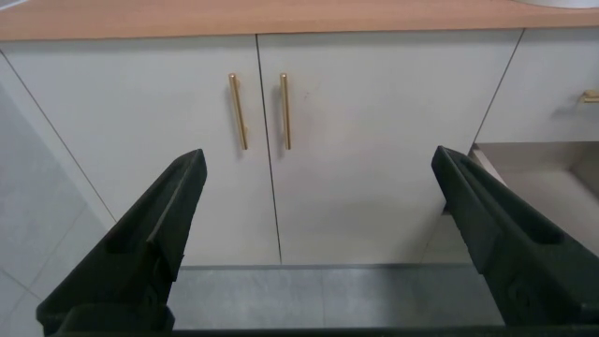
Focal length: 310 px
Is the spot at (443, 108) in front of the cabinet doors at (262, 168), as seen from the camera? yes
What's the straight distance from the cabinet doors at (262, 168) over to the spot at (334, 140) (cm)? about 15.3 cm
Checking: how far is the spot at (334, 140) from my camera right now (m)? about 0.568 m
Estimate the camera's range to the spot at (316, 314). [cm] about 88.4 cm
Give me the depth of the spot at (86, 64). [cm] about 46.1 cm
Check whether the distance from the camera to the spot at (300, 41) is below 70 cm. yes
